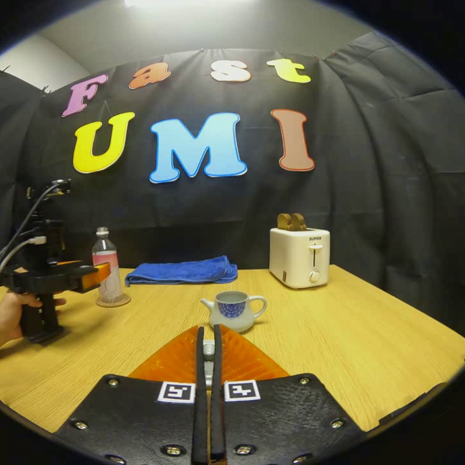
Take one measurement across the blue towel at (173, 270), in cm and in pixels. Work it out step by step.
Real span ≈ 34.2 cm
Edges: (130, 272), (236, 269)
Span in the image = √((236 − 130)² + (272 − 269)²) = 106 px
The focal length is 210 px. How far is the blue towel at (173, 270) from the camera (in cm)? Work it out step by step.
Distance = focal length × real span ÷ span in the image = 210 × 34.2 ÷ 106 = 67.8 cm
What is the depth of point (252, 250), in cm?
70.9
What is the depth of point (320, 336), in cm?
25.9
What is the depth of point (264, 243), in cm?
70.3
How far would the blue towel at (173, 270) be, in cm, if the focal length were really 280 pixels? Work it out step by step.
Distance = focal length × real span ÷ span in the image = 280 × 34.2 ÷ 106 = 90.3 cm
